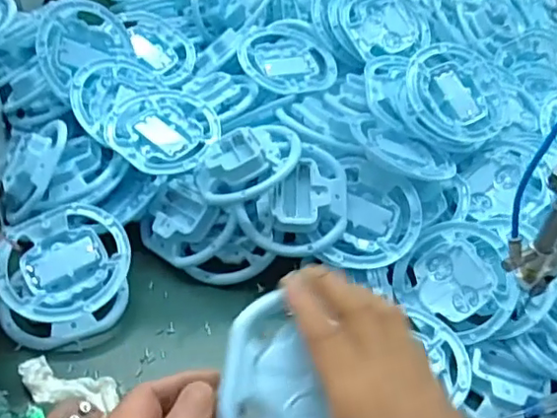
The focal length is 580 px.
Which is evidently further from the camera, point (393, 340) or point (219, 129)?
point (219, 129)

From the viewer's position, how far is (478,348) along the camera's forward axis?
47.7 centimetres

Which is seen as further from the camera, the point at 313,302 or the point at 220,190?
the point at 220,190

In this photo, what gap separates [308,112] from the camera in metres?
0.571

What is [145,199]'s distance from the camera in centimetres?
52.4

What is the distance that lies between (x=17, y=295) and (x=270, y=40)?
0.379 m

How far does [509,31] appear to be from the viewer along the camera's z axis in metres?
0.716

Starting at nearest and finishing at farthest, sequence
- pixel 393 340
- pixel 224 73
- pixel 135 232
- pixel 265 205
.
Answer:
pixel 393 340, pixel 265 205, pixel 135 232, pixel 224 73

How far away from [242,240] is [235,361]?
0.752ft

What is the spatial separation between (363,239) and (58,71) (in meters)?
0.330

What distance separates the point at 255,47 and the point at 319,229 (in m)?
0.227

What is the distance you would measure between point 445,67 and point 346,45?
0.114m

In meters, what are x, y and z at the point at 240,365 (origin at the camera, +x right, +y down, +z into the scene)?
(-0.020, 0.080, 0.301)

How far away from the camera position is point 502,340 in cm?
47.9

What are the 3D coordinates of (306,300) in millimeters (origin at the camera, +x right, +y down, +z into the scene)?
(14, 48, 306)

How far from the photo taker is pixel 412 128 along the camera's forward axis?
1.821 feet

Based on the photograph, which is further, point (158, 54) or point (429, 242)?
point (158, 54)

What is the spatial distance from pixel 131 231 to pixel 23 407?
0.621ft

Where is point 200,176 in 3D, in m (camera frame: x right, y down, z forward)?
(-0.070, -0.029, 0.525)

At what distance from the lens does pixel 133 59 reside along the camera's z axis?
62.1 centimetres

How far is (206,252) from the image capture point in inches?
20.61

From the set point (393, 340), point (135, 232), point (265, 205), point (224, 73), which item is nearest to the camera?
point (393, 340)

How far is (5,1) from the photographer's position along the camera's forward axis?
0.711 meters
